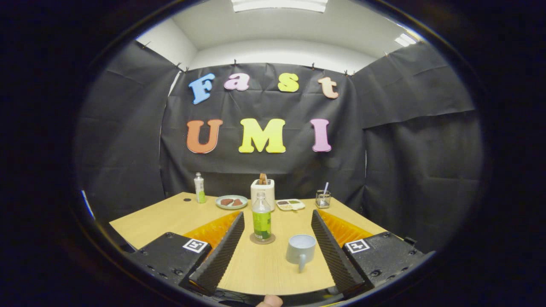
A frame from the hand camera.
- depth order the bottle at pixel (262, 221) vs the plate at pixel (232, 202) - farther: The plate.
- the white toaster at pixel (264, 188) depth from viewpoint: 69.1cm.
- nearer of the grey cup at pixel (301, 249) and the round coaster at pixel (262, 238): The grey cup.
- the spot at pixel (321, 179) camera distance: 101.7cm.
- further back: the small tray at pixel (290, 204) or the spot at pixel (323, 180): The spot at pixel (323, 180).
- camera depth of the spot at pixel (344, 65): 108.3cm.
